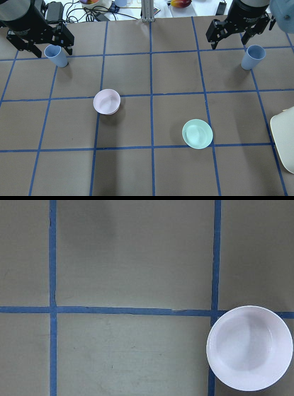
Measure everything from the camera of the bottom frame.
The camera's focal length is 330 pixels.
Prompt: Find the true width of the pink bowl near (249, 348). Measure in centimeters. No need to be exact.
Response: 12 centimeters

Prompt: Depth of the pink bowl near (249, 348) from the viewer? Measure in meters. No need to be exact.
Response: 0.50 meters

